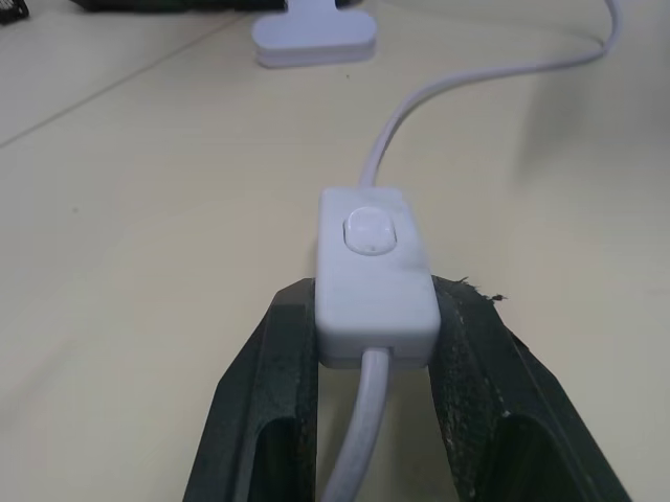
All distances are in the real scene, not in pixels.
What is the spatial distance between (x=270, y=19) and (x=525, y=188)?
0.609ft

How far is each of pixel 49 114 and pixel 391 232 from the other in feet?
0.73

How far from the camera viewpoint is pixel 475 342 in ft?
0.22

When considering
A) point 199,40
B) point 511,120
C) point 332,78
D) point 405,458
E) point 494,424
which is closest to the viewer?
point 494,424

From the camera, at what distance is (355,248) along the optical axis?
8.7 centimetres

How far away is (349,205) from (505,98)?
0.14 metres

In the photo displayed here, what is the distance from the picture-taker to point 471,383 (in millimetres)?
64

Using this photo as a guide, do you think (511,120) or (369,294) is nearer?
(369,294)

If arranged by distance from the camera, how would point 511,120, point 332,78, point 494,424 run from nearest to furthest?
point 494,424, point 511,120, point 332,78

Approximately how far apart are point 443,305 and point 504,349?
1.5 centimetres

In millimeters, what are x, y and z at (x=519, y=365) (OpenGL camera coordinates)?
(28, -17, -63)

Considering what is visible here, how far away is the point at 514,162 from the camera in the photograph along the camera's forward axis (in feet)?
0.55

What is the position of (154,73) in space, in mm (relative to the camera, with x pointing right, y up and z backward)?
(-110, 109, -249)

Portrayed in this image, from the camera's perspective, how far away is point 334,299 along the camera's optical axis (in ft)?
0.26

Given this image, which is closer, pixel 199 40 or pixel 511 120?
pixel 511 120

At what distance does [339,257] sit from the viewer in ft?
0.28

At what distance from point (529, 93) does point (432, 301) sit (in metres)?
0.17

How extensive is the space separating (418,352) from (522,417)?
0.02 m

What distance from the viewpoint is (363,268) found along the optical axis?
83 mm

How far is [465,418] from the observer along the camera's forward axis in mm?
66

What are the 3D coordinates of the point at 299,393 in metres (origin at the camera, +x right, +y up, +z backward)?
(-0.005, -0.021, -0.061)

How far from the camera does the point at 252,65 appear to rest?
0.25m

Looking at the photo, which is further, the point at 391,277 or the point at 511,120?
the point at 511,120
